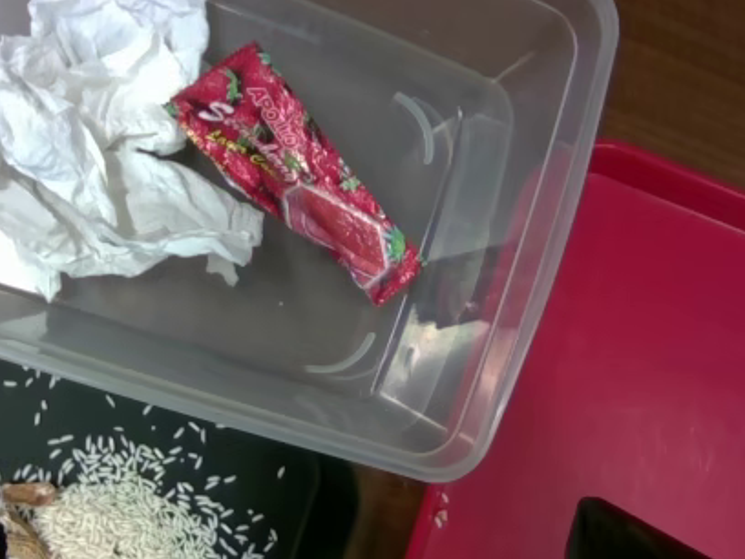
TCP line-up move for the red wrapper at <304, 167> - 0.9 cm to the right / 1.4 cm up
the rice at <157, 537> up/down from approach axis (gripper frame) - 14.7 cm down
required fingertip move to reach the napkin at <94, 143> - 7.7 cm to the left / 3.1 cm up / 17.5 cm forward
